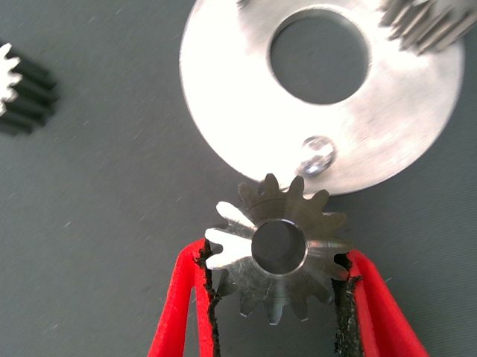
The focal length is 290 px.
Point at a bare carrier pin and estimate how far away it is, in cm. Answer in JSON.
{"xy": [317, 153], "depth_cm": 13.5}
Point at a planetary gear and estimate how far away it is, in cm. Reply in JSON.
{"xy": [280, 222], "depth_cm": 8.1}
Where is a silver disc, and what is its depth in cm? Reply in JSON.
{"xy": [238, 112], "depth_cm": 13.9}
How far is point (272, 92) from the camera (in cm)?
13.9
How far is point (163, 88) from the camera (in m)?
0.15
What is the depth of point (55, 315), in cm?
14.1
